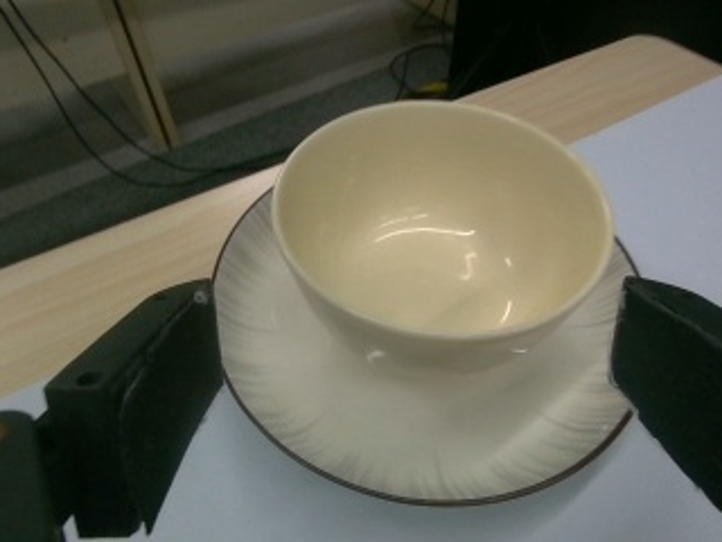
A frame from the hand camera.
Q: Work out how far the saucer near <274, 373> is from the camera's viewpoint. Answer in inches.
A: 7.7
Q: Tell me the depth offset from pixel <621, 186> to pixel <7, 129>. Answer in inches.
A: 46.0
Q: Estimate depth: pixel <416, 409>. Answer in inches.
A: 7.6
Q: Which lies at the greater depth: pixel <371, 310> or pixel <75, 136>?
A: pixel <75, 136>
Q: Which is nearest the camera out of pixel <565, 100> and pixel <244, 407>?
A: pixel <244, 407>
Q: how far apart the saucer near <274, 373> and pixel <75, 136>
Answer in inches.
A: 60.3
Q: how far between pixel <371, 310> and pixel <416, 409>
Answer in inches.
A: 2.0
